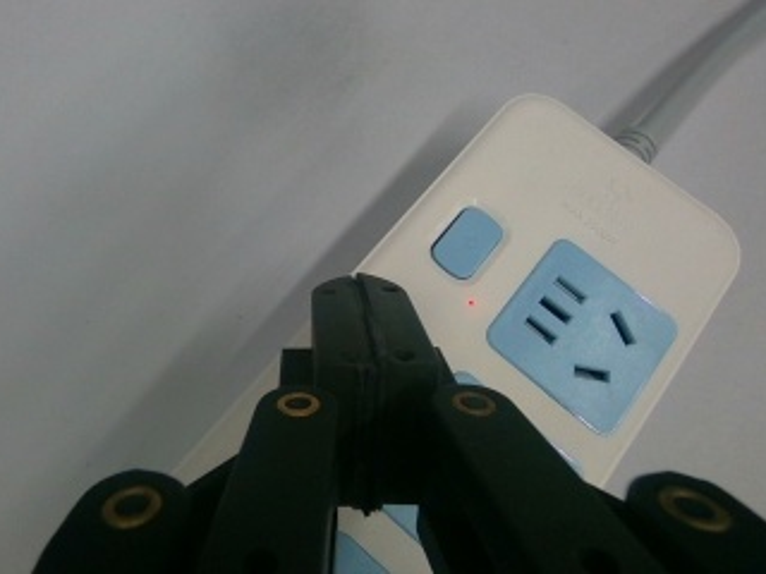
**Compared with the spot now at the image centre, does the power strip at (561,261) slip out of the picture earlier or later when the camera turns left?**
earlier

**To retreat from the power strip, should a gripper at the image's centre head right or left in the picture?**
left

